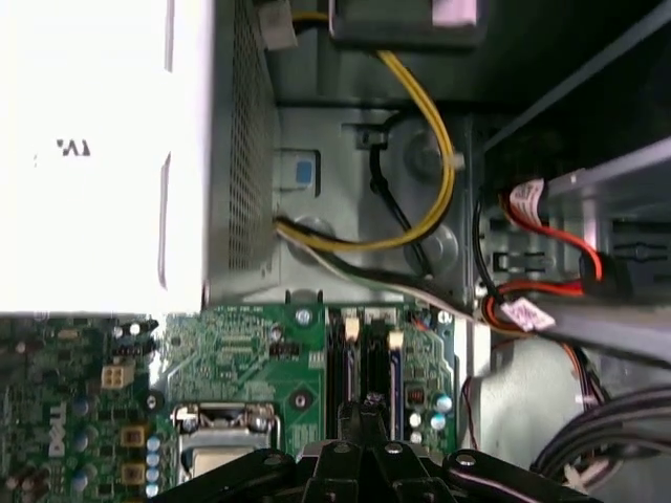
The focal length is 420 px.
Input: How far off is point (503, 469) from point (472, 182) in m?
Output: 0.162 m
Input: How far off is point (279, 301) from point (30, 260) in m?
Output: 0.153 m
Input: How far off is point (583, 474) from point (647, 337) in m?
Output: 0.088 m
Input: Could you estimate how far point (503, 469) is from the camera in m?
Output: 0.097 m
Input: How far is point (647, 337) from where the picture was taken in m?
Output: 0.106 m
